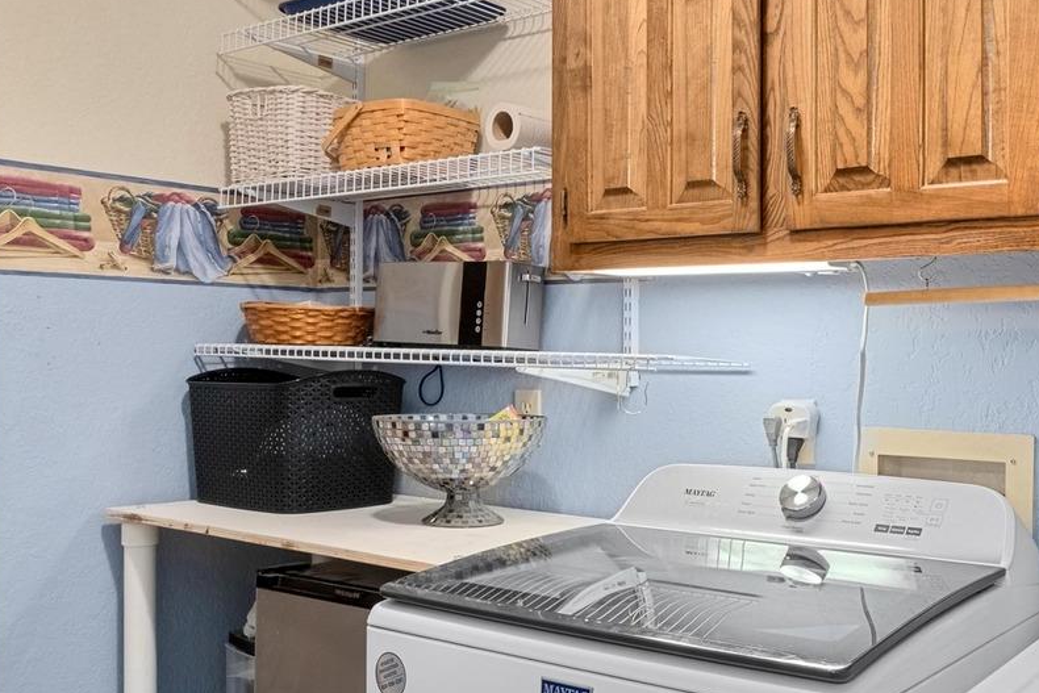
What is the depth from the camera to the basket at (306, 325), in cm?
246.0
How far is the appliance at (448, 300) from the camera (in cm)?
214.3
